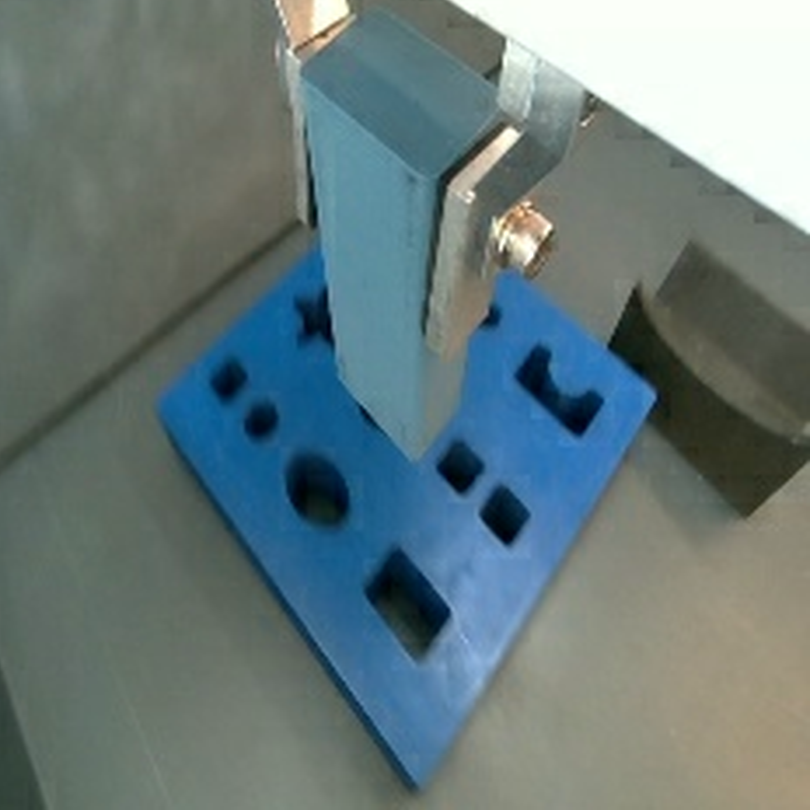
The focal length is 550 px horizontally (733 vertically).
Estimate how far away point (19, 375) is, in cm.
38.4
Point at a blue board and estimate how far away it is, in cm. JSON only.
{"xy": [410, 584], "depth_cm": 31.8}
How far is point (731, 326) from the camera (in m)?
0.401
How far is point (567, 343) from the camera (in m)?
0.357
